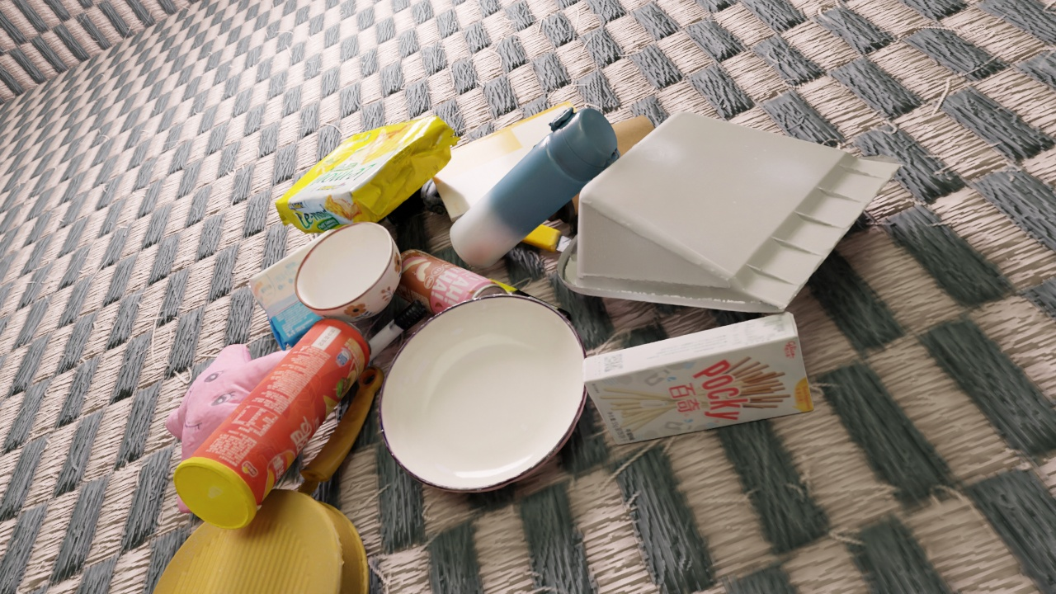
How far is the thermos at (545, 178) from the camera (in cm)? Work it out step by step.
Edge pixels: (457, 253), (607, 120)
Physical size across the line of sight ≈ 20.3 cm
Apparent size = √((607 - 457)² + (253 - 120)²) = 200 px
Focal length ≈ 760 px
Distance from the camera = focal length · physical size / apparent size = 760 · 20.3 / 200 = 77.1 cm
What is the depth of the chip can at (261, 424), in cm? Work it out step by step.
Edge pixels: (363, 337), (194, 513)
Physical size across the line of sight ≈ 21.9 cm
Apparent size = √((363 - 194)² + (513 - 337)²) = 244 px
Distance from the camera = focal length · physical size / apparent size = 760 · 21.9 / 244 = 68.2 cm
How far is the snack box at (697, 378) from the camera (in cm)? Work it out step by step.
Edge pixels: (591, 400), (802, 358)
Physical size across the line of sight ≈ 16.3 cm
Apparent size = √((802 - 591)² + (400 - 358)²) = 215 px
Distance from the camera = focal length · physical size / apparent size = 760 · 16.3 / 215 = 57.6 cm
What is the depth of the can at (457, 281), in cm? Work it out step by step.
Edge pixels: (404, 252), (505, 293)
Physical size across the line of sight ≈ 11.6 cm
Apparent size = √((505 - 404)² + (293 - 252)²) = 109 px
Distance from the camera = focal length · physical size / apparent size = 760 · 11.6 / 109 = 80.9 cm
